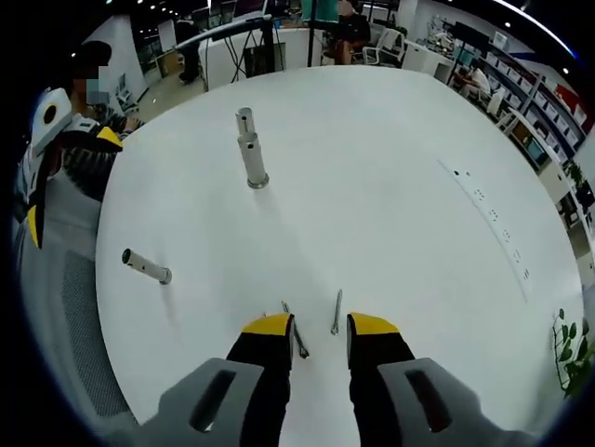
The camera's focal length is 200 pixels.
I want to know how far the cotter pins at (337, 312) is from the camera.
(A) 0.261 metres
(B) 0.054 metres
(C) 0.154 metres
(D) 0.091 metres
(C)
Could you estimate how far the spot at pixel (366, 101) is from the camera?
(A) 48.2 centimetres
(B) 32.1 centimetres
(B)
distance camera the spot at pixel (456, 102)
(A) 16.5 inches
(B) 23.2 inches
(A)
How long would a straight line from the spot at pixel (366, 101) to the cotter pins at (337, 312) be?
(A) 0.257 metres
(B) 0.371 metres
(B)
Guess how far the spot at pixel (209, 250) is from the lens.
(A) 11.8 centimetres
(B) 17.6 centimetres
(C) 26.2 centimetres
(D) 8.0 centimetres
(B)
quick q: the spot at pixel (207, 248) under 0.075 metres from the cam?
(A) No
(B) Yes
(A)
